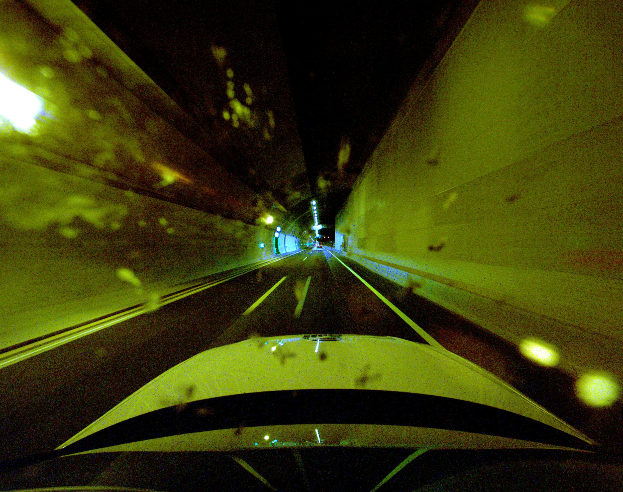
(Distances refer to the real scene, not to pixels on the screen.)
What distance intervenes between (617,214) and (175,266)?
36.8ft

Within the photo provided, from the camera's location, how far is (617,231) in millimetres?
2880

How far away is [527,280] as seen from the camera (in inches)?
165

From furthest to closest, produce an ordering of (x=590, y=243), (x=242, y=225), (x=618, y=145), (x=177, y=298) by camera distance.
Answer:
(x=242, y=225) > (x=177, y=298) > (x=590, y=243) > (x=618, y=145)

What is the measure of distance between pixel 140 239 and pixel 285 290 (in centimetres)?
483

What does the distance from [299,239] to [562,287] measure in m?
66.4

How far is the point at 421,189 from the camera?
29.1 feet

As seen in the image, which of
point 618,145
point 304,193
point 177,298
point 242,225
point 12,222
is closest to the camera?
point 618,145

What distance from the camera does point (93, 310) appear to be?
18.5 feet

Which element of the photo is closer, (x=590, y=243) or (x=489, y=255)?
(x=590, y=243)

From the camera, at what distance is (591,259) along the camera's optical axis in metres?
3.18

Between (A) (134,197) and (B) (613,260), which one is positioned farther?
(A) (134,197)

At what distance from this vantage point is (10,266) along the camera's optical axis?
4596 millimetres

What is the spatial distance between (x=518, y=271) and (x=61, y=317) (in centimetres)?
900

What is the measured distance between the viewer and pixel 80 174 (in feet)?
18.5

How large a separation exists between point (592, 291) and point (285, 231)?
37.8 m

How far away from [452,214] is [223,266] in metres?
11.5

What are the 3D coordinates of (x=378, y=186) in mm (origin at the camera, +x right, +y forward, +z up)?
(4435, 15643, 3852)

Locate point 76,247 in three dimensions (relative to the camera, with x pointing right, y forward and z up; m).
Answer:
(-5.45, 5.82, -0.04)

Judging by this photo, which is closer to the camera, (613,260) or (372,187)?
(613,260)

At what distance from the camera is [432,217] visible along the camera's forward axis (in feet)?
26.1

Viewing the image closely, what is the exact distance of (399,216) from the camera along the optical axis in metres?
11.3

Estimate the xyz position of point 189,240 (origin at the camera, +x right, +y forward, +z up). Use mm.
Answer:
(-5274, 10725, 235)
